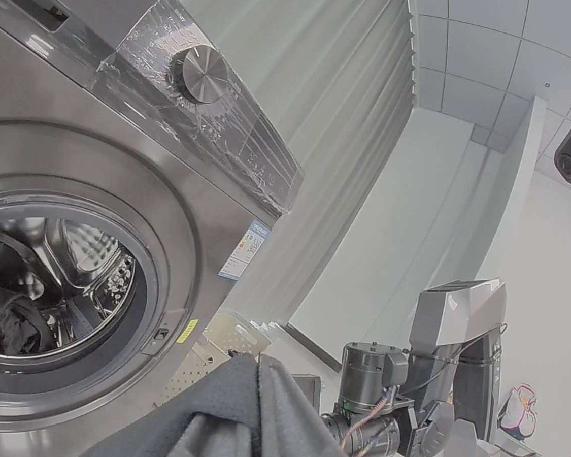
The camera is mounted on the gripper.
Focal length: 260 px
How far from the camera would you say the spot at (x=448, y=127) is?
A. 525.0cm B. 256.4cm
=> B. 256.4cm
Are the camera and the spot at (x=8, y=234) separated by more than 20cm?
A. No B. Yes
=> B. Yes
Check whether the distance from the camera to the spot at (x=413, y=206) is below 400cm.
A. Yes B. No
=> A. Yes
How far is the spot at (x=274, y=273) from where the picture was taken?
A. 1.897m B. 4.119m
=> A. 1.897m
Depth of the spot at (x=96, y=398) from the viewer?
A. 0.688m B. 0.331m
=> B. 0.331m
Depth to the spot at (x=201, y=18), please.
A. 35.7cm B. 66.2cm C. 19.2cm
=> B. 66.2cm
